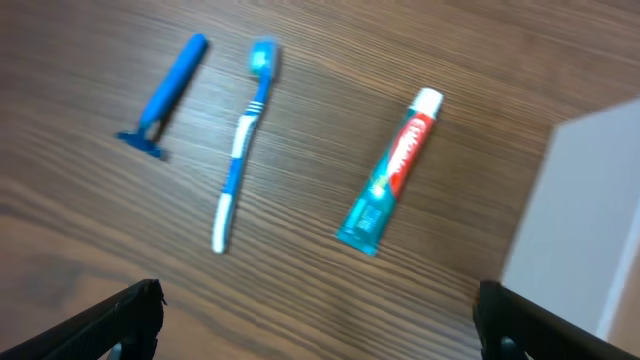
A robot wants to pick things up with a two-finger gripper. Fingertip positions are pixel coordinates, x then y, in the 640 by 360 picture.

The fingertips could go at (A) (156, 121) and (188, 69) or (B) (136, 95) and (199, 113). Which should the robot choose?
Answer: B

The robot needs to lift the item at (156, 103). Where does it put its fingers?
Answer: [[154, 88], [190, 101]]

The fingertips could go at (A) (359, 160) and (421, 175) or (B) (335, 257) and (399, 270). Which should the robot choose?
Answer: A

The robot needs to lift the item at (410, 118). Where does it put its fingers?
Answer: [[367, 156], [414, 183]]

